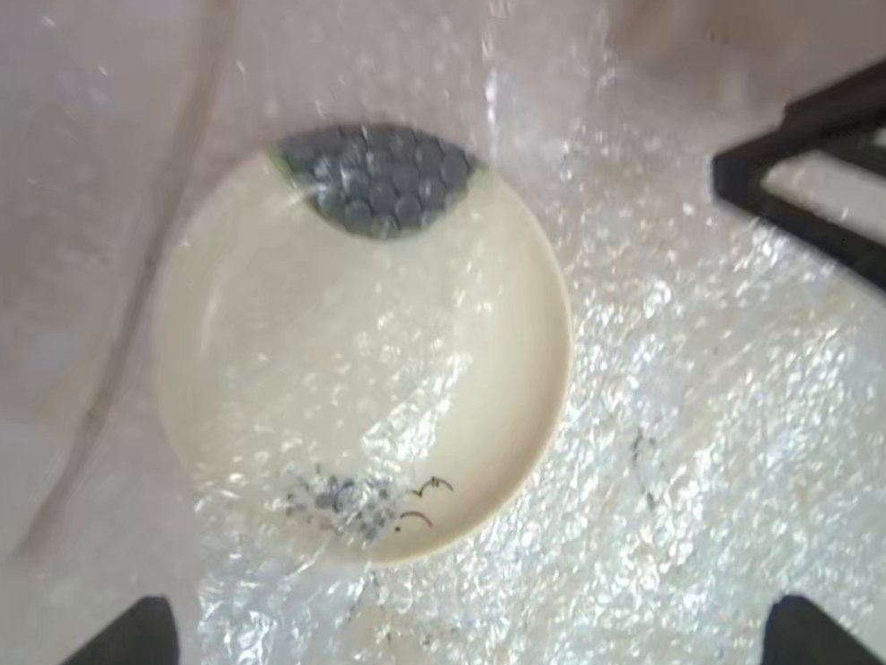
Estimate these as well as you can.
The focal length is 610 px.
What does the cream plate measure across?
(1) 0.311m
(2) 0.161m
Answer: (2)
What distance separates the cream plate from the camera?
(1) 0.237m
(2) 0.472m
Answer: (1)
